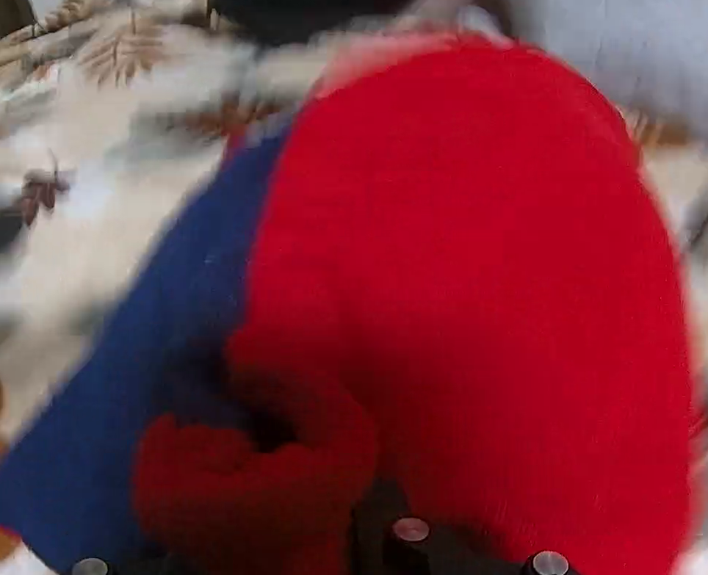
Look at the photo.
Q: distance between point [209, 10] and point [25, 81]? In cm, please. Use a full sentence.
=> The distance separating point [209, 10] and point [25, 81] is roughly 25.9 centimetres.
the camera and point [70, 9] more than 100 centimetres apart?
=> no
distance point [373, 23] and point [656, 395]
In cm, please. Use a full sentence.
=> The estimated distance from point [656, 395] to point [373, 23] is 45.1 centimetres.
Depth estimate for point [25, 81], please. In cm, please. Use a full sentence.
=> The distance between the lens and point [25, 81] is 42.4 centimetres.
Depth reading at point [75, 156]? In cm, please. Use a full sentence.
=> From the lens, point [75, 156] is about 29.6 centimetres away.
